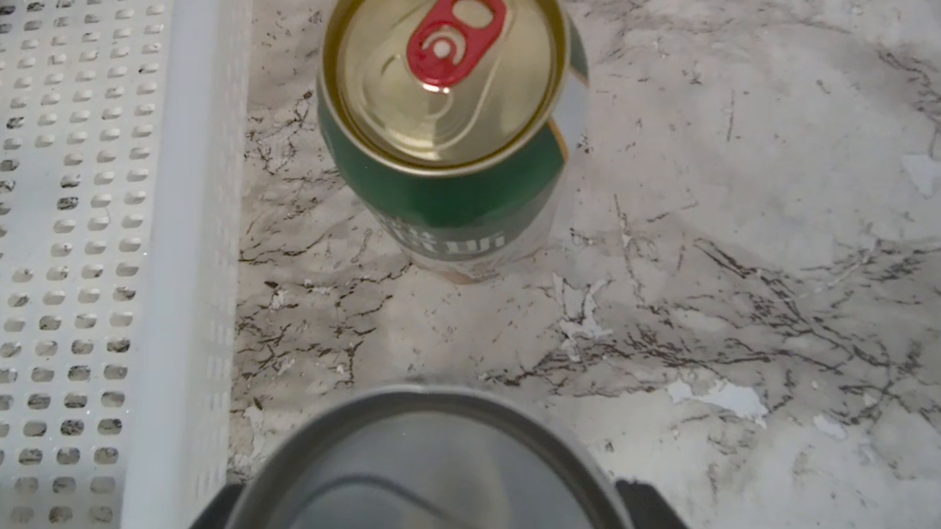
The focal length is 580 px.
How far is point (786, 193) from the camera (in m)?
0.22
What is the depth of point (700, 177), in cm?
22.3
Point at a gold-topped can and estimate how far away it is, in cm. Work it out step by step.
Position in the image: (454, 68)
Edges: (341, 170), (577, 34)
Span in pixels = sqrt((577 - 341)^2 + (170 - 34)^2) = 272 px
Actual span ≈ 5.8 cm
Distance = focal length * actual span / span in pixels = 580 * 5.8 / 272 = 12.4 cm
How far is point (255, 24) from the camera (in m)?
0.27
